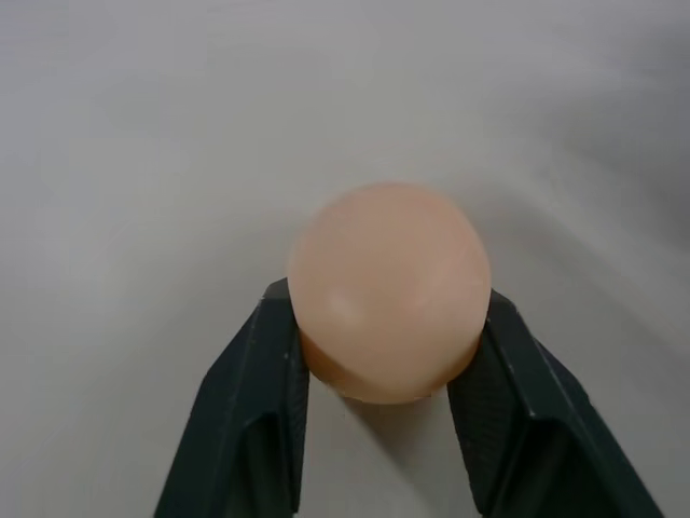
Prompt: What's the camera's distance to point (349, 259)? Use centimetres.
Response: 7.3

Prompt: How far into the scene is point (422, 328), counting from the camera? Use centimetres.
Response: 6.8

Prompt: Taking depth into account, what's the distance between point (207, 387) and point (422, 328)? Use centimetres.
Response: 3.4

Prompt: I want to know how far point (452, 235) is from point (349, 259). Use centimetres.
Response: 1.9

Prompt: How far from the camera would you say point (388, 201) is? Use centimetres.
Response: 7.9

